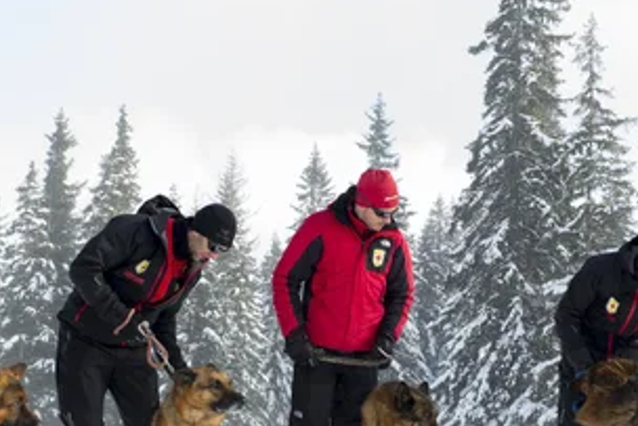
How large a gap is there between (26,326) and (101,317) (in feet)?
110

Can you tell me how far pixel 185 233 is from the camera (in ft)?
21.6

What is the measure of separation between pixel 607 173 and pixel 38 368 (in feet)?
73.0

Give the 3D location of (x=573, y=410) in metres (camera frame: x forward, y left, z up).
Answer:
(6.98, -1.93, -1.50)

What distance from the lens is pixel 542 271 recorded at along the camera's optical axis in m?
23.9

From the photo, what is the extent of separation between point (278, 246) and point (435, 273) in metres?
11.6

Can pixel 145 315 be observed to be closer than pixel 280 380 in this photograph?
Yes

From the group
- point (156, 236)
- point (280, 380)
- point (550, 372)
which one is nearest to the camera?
point (156, 236)

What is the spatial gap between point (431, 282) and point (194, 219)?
35.9m

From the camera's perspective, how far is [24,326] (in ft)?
125

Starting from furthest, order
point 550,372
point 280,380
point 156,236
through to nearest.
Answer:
point 280,380 > point 550,372 > point 156,236

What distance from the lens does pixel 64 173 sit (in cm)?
4092

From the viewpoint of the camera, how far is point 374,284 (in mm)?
6951

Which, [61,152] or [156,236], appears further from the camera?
[61,152]

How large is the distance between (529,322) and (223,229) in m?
18.2

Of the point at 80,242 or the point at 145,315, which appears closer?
the point at 145,315

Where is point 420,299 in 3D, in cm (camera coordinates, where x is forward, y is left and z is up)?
(4231, -464, -392)

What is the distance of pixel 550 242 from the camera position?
23.9 metres

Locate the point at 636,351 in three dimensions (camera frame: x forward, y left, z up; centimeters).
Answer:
(713, -247, -108)

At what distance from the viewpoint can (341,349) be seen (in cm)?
693

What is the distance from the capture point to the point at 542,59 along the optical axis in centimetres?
2482

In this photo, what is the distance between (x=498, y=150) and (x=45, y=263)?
2096cm

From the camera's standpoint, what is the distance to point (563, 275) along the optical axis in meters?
23.6
